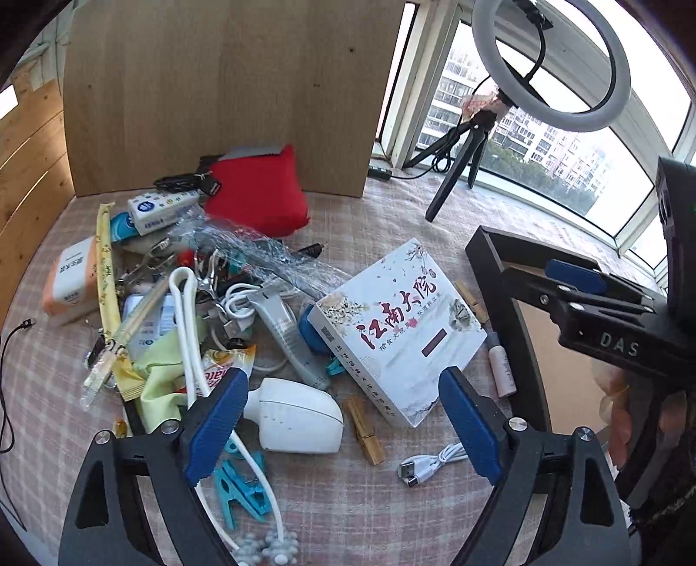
Question: Compute the depth of the spot at (223, 458) in camera coordinates. (Unit: centimeters)
Answer: 16.7

Question: Give me the direct distance from the spot at (143, 365) to the spot at (223, 458). (Unit: centimeters)
Answer: 9.5

Question: For the spot at (417, 475) and the spot at (143, 365), whose distance to the camera is larger?
Answer: spot at (417, 475)

Question: Taking depth into account, what's the distance between the spot at (417, 475) and the spot at (161, 371) (centimeters)?
Answer: 20.8

